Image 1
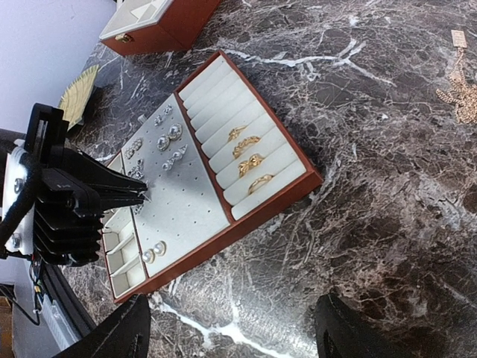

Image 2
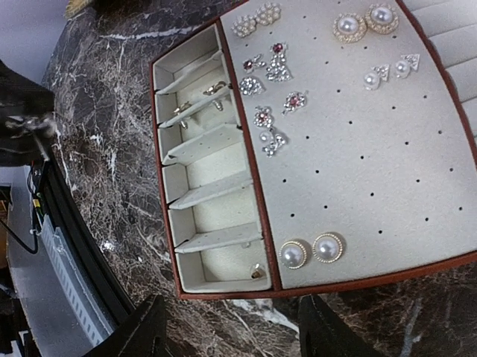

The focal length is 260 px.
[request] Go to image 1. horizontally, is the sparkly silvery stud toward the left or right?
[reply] left
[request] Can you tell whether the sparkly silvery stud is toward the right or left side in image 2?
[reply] right
